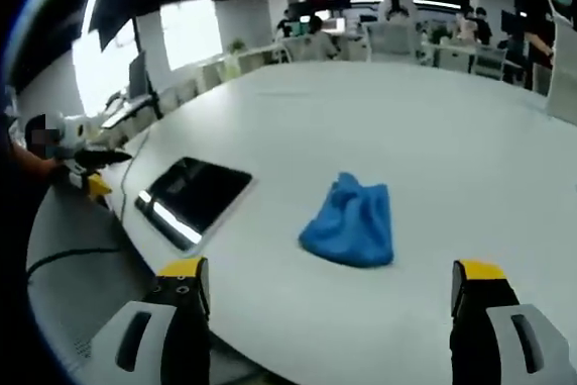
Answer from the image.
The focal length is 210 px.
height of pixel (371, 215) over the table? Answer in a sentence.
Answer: Its height is 1.6 centimetres.
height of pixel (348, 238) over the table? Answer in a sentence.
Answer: Its height is 1.5 centimetres.
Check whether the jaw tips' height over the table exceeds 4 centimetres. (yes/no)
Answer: yes
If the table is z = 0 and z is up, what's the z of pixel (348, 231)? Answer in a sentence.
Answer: Its height is 1.5 centimetres.
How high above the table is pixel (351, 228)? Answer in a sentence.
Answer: Its height is 1.5 centimetres.
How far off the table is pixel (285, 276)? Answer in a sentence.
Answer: Its height is 0.0 centimetres.
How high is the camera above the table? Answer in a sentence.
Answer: The camera is at 19.3 centimetres.
